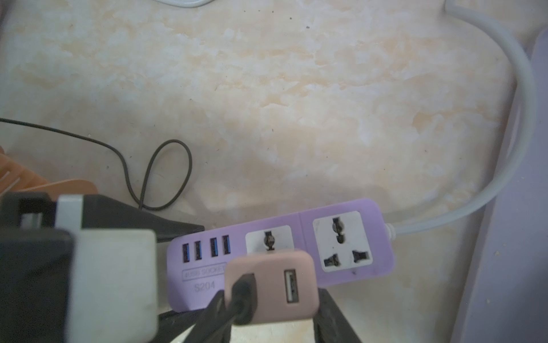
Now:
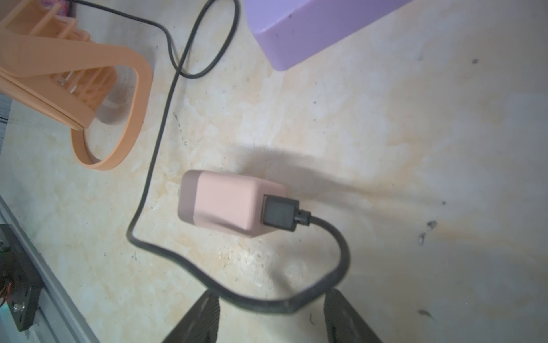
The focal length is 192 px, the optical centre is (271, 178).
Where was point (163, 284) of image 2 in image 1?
out of view
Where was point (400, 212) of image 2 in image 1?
out of view
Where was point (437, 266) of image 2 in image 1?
out of view
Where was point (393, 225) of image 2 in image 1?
out of view
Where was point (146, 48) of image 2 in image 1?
[93, 164]
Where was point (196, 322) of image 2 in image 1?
on the gripper
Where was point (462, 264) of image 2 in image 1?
out of view
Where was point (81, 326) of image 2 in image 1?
out of view
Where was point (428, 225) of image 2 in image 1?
out of view
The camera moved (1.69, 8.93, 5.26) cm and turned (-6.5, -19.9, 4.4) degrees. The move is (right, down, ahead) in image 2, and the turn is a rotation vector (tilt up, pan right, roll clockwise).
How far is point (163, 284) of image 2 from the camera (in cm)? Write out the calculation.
Same point in image 1: out of view, so can't triangulate
Depth ≈ 15.5 cm
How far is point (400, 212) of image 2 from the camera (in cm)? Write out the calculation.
Same point in image 1: out of view, so can't triangulate
Depth ≈ 8.7 cm
